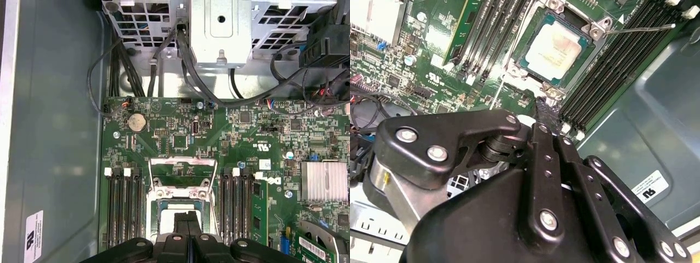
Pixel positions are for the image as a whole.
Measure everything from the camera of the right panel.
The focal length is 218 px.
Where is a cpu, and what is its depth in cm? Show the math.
Location: (555, 46)
Opposite edges: (538, 77), (572, 26)
Size in the image = sqrt((572 - 538)**2 + (77 - 26)**2) = 61 px
True size ~ 5.6 cm
Depth = focal length * true size / size in the image = 218 * 5.6 / 61 = 20.0 cm
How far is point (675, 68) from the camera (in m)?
0.19
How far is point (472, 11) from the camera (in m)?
0.18
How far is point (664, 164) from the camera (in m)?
0.16
